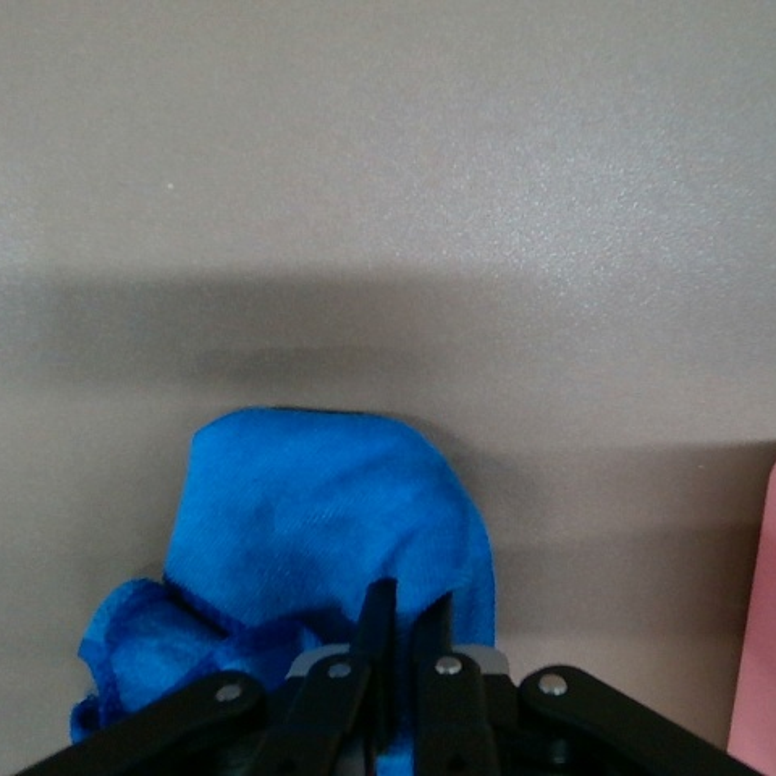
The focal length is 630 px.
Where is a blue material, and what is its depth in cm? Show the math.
Pixel: (307, 508)
Endpoints: (229, 415), (287, 667)
Size in pixels = √((287 − 229)² + (667 − 415)²) = 259 px
True size ≈ 6.6 cm
Depth = focal length × true size / size in pixels = 630 × 6.6 / 259 = 16.1 cm
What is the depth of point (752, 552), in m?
0.185
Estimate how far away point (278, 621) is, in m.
0.157
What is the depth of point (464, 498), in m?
0.163
